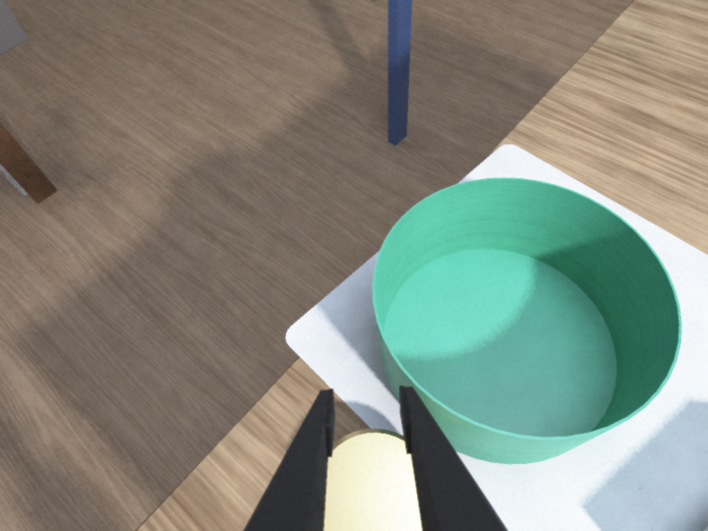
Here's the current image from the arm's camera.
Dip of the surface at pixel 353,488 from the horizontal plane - 0 deg
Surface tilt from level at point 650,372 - 87 deg
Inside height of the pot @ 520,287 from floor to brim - 3.4 inches
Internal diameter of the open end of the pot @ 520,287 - 7.5 inches
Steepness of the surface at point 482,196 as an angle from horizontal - 87 deg
